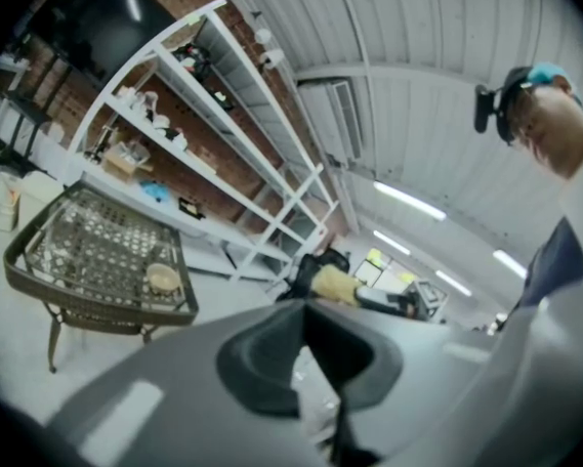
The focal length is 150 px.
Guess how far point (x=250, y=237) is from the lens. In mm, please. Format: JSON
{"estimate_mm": 2133}
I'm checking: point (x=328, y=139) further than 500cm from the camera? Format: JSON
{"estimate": false}
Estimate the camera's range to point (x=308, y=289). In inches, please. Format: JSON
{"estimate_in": 48.8}
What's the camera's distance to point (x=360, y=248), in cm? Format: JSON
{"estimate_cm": 543.3}
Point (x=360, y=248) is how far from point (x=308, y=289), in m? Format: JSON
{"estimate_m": 4.842}
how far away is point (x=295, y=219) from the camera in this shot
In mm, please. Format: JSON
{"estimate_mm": 2901}
